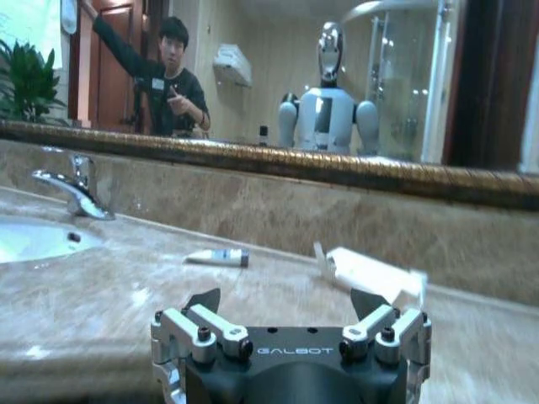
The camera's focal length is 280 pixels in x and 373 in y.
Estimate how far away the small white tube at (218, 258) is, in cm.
50.7
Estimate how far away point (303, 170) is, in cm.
61.0
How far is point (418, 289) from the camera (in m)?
0.398
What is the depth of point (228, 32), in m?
2.759
